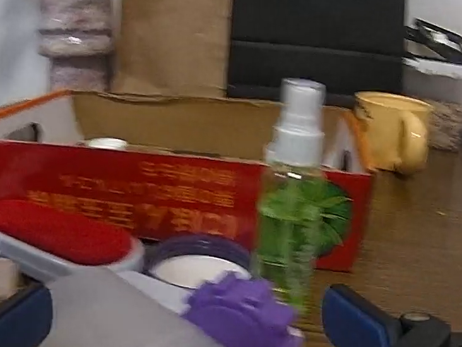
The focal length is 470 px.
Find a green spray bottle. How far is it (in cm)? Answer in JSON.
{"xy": [288, 214], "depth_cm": 23.5}
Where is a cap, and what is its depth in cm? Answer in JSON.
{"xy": [299, 126], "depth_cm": 22.6}
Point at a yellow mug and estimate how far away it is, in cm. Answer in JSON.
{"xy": [397, 120], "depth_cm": 49.0}
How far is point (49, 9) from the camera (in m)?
0.718
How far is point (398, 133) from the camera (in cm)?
49.0
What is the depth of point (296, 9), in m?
0.618
